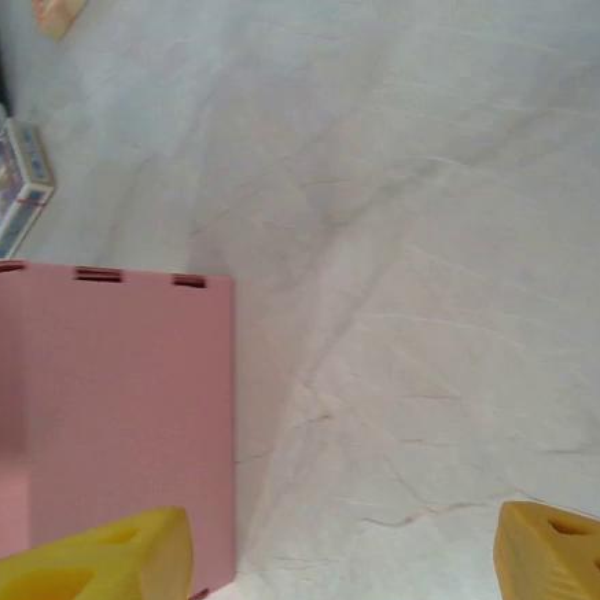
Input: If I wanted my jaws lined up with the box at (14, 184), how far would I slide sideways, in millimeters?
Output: Left by 221 mm.
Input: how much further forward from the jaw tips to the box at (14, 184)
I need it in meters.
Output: 0.303 m.
